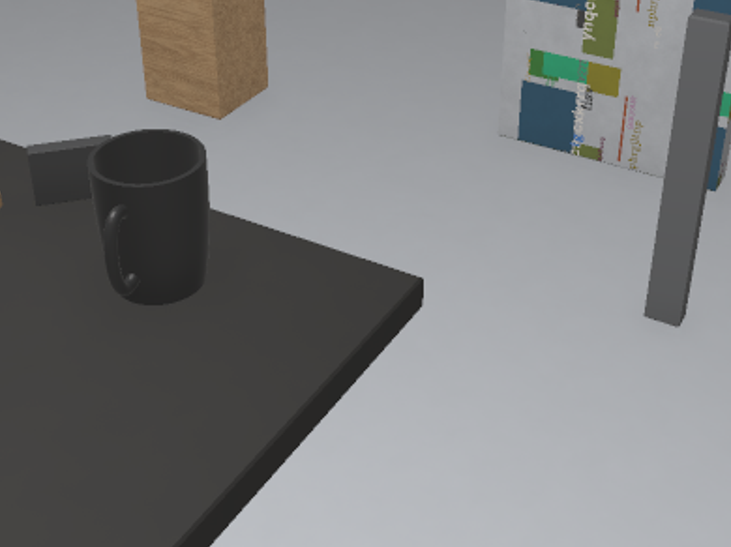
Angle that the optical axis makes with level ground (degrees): 35
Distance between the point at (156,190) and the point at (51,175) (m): 0.203
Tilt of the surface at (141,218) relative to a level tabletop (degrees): 89
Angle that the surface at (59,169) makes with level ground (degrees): 90
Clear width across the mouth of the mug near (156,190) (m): 0.077
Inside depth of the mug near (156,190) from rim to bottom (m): 0.102
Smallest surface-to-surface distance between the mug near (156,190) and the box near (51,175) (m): 0.092
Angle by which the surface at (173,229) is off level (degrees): 88
